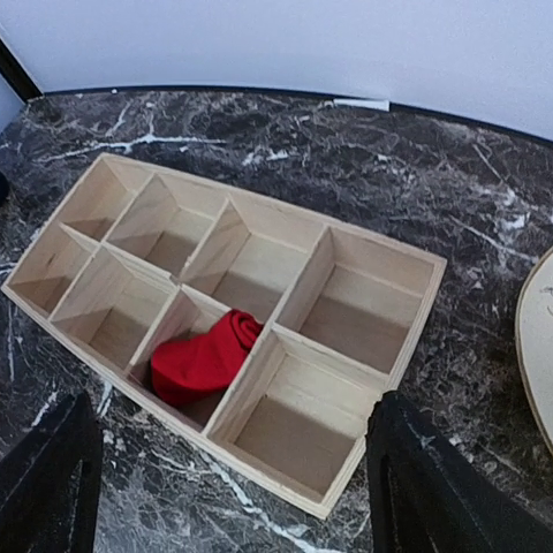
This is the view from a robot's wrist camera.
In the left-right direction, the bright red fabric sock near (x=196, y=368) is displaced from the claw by 0.023 m to the left.
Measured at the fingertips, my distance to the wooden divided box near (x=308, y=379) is 0.182 m.
